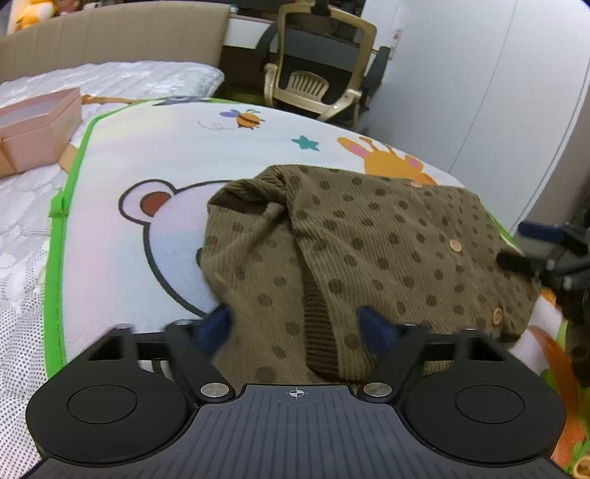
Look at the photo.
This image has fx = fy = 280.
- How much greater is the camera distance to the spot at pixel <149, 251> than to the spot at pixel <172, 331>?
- 8.0 cm
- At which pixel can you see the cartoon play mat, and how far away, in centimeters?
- <155, 147>, 25.7 cm
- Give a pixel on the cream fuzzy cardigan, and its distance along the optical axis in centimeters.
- no cream fuzzy cardigan visible
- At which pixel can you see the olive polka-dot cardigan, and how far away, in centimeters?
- <365, 243>, 17.5 cm
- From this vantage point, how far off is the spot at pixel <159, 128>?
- 29.3 cm
